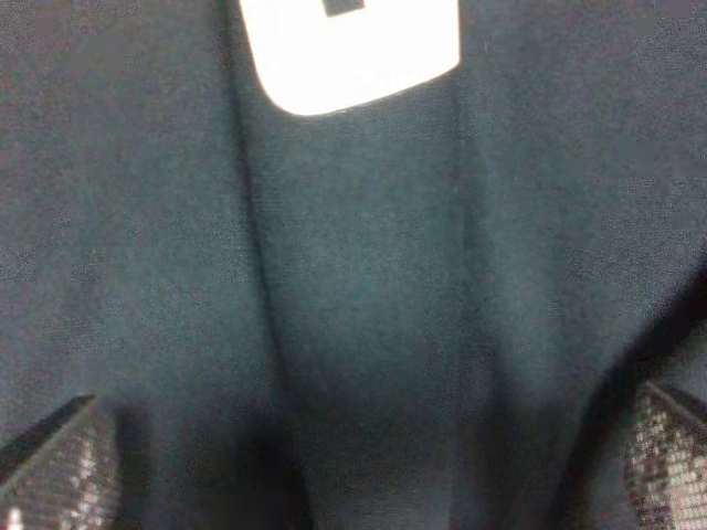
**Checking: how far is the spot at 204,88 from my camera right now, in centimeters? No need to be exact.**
It's about 14 cm away.

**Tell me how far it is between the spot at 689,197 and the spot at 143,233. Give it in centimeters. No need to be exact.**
Around 12 cm, point to point.

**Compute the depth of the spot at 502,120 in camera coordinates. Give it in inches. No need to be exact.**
It's about 6 in away.

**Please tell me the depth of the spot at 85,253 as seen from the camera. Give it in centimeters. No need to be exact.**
It's about 14 cm away.

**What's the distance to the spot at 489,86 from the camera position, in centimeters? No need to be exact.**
It's roughly 14 cm from the lens.

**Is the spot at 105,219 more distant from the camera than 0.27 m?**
No.

